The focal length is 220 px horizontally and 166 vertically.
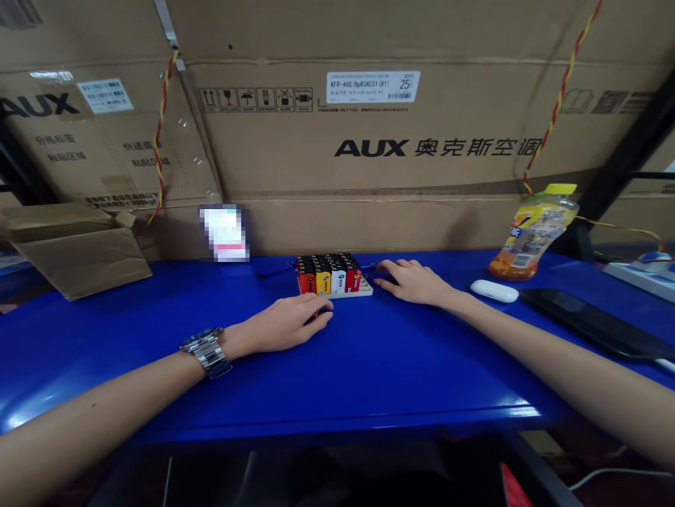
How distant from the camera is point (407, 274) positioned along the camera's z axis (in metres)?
0.36

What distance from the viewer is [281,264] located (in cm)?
49.8

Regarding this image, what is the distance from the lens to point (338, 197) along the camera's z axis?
0.46 meters

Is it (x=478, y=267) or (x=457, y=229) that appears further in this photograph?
(x=457, y=229)

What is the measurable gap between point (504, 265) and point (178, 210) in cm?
65.5

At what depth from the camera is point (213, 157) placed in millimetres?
378

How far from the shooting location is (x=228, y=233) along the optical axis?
1.459 ft

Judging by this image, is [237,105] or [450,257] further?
[450,257]

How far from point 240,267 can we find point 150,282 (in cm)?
17.8

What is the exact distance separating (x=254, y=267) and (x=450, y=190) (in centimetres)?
48.2

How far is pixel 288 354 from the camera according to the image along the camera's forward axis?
0.806 ft

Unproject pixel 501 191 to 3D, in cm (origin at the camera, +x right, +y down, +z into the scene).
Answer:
(34.6, -17.6, 51.5)

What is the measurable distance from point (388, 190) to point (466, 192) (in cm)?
16.9

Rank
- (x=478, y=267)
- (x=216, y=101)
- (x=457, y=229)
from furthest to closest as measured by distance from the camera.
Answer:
(x=457, y=229) → (x=478, y=267) → (x=216, y=101)

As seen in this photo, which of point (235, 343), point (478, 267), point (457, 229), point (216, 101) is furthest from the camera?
point (457, 229)

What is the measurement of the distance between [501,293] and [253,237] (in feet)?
1.59

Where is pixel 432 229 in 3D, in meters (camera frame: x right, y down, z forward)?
(0.219, -0.074, 0.548)

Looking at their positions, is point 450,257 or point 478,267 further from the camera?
point 450,257

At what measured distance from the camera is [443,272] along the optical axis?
471 millimetres

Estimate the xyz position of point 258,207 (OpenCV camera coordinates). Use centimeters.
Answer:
(-17.3, -13.4, 45.4)

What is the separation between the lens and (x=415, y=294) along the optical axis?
0.34 meters

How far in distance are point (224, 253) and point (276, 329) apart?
1.100ft

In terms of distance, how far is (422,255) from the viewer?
0.56 meters
